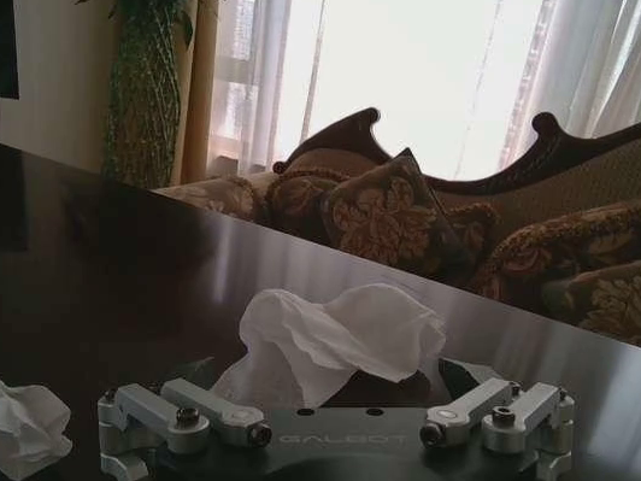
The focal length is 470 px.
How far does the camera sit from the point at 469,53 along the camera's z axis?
6.671ft

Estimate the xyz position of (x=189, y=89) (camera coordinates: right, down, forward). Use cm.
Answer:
(-70.2, -80.8, 253.1)

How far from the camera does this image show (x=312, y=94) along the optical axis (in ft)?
7.737

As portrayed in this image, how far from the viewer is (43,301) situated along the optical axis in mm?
265

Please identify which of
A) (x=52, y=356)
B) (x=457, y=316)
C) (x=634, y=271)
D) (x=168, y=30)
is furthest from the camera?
(x=168, y=30)

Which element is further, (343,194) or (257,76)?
(257,76)

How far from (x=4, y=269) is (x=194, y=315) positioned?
0.134 metres

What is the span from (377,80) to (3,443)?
224.5 cm

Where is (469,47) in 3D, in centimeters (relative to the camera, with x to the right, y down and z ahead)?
(62.7, -81.3, 202.9)

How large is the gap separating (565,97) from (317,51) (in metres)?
1.119

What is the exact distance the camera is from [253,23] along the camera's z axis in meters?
2.434

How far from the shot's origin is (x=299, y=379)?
0.226 metres

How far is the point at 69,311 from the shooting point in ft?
0.852

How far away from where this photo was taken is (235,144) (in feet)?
8.744

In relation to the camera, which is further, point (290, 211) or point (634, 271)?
point (290, 211)

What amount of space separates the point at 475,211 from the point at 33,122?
2190 millimetres

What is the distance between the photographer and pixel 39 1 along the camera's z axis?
222.4 cm
